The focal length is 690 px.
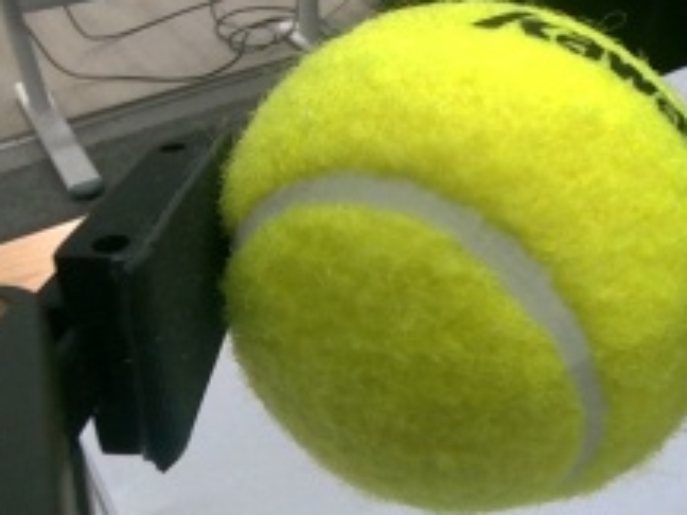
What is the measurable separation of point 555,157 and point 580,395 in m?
0.028

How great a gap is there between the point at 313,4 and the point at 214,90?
40.1 cm

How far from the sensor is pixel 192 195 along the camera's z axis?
0.301ft

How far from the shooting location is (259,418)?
0.326 meters

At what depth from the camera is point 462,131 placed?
0.074 metres

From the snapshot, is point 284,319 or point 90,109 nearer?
point 284,319

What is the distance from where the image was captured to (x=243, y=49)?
2183 millimetres

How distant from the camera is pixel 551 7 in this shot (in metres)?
1.576

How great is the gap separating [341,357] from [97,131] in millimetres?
1869

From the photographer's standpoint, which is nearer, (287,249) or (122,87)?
(287,249)

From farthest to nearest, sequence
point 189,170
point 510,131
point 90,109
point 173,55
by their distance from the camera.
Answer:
point 173,55 → point 90,109 → point 189,170 → point 510,131

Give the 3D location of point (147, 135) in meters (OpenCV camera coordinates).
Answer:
(-0.490, -0.312, 1.808)

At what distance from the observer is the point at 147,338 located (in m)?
0.080

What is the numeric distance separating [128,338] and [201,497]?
23.8cm

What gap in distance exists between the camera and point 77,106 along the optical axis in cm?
188.9

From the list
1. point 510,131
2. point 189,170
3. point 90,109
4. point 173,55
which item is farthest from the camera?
point 173,55

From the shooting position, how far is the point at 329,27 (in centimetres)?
225.7

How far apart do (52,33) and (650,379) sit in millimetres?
2416

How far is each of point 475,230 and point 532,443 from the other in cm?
2.7

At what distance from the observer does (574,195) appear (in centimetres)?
7.3

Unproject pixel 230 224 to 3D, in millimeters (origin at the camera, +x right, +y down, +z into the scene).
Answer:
(-15, -5, 98)

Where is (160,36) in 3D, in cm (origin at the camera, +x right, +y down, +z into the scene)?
(-56.8, -69.7, 222.3)

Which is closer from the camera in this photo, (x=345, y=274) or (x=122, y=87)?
(x=345, y=274)
